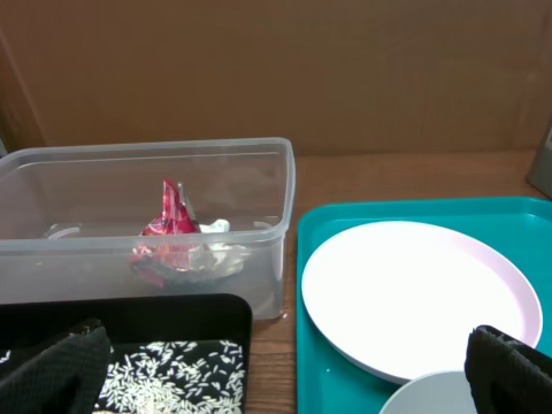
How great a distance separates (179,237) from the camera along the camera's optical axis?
26.2cm

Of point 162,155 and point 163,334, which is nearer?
point 163,334

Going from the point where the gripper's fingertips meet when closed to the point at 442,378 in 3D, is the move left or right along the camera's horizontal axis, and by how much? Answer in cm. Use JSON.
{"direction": "right", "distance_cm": 9.2}

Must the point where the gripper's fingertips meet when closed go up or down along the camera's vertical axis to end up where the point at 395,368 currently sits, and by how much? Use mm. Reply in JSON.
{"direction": "down", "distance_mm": 78}

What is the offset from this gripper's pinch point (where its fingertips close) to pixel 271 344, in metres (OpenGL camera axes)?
(-0.006, -0.074, -0.199)

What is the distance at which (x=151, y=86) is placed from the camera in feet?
1.96

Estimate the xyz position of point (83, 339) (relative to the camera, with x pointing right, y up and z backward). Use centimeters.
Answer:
(-4.3, -3.0, -8.5)

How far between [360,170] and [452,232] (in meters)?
0.22

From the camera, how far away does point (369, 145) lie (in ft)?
1.97

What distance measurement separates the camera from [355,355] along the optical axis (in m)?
0.25

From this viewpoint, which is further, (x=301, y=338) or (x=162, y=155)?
(x=162, y=155)

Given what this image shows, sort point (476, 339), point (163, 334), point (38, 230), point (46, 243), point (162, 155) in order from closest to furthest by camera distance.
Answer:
point (476, 339) < point (46, 243) < point (163, 334) < point (162, 155) < point (38, 230)

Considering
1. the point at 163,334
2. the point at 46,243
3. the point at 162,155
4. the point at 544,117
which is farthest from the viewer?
the point at 544,117

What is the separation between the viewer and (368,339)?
0.28 meters

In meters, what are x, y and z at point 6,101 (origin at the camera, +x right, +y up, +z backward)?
(-0.470, 0.184, -0.663)

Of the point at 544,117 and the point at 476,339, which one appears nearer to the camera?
the point at 476,339

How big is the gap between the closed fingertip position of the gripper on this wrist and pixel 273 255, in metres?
0.17

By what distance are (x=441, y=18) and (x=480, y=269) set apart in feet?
1.17

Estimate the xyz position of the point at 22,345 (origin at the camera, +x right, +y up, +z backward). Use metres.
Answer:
(-0.202, -0.110, -0.302)

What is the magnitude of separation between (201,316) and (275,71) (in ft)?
1.31

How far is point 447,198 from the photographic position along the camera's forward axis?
468 millimetres

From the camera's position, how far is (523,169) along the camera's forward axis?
1.716 ft

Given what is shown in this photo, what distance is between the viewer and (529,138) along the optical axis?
1.883ft

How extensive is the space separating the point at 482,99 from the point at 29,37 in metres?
0.70

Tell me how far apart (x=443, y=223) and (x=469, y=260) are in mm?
81

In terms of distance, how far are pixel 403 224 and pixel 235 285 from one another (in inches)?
7.59

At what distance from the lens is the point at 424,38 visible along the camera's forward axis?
1.677 feet
